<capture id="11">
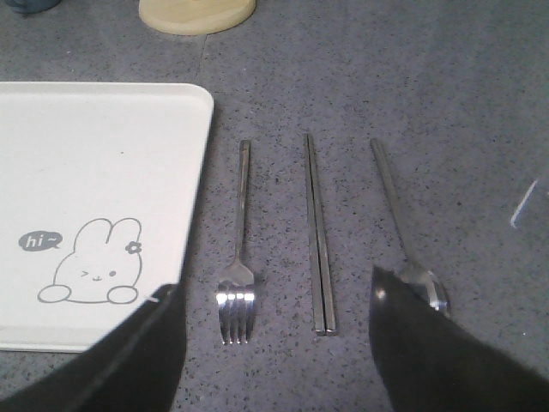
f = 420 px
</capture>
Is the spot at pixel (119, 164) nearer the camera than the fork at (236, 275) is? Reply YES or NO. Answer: NO.
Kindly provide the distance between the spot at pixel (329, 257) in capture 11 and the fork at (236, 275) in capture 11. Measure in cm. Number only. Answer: 6.8
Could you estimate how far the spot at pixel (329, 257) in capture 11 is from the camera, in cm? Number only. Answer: 30.4
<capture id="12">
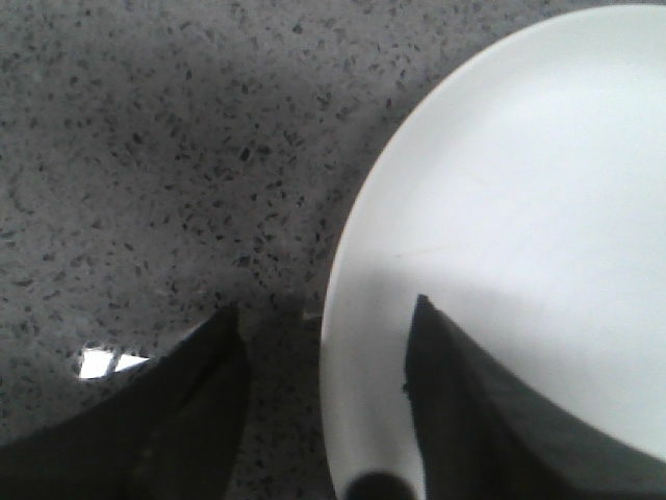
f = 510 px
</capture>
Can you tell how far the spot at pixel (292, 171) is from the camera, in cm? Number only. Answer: 14.1
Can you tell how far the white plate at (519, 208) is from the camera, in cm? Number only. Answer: 14.7
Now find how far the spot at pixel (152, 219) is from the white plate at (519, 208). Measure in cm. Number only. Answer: 10.2
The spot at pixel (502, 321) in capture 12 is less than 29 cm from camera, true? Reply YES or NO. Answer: YES.
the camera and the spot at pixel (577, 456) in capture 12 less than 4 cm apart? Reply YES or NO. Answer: NO.
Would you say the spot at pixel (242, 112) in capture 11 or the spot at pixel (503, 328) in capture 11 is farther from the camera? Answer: spot at pixel (242, 112) in capture 11
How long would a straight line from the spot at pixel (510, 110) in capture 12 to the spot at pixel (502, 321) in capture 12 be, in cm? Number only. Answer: 5.9
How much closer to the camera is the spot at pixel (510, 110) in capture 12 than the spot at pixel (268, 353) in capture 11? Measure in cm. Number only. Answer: 11.7
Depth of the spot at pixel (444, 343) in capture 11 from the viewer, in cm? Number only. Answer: 7.9
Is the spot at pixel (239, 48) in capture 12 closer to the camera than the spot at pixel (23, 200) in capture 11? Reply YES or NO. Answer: YES.
